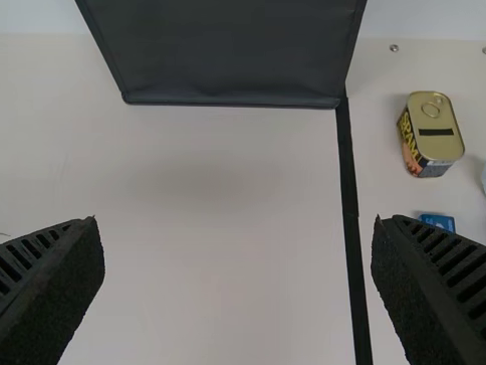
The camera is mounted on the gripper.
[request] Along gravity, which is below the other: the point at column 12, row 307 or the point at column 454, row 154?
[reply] The point at column 454, row 154 is lower.
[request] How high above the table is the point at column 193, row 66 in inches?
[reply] It's 2.6 in up.
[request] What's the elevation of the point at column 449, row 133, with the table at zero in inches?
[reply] It's 1.7 in up.
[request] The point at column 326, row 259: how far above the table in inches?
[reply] It's 0.0 in up.
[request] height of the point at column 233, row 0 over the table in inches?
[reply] It's 6.1 in up.
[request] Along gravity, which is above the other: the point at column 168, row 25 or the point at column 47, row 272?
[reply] The point at column 47, row 272 is higher.
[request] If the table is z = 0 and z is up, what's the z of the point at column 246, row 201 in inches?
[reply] Its height is 0.0 in.
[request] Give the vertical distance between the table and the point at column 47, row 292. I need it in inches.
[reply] Its height is 13.7 in.
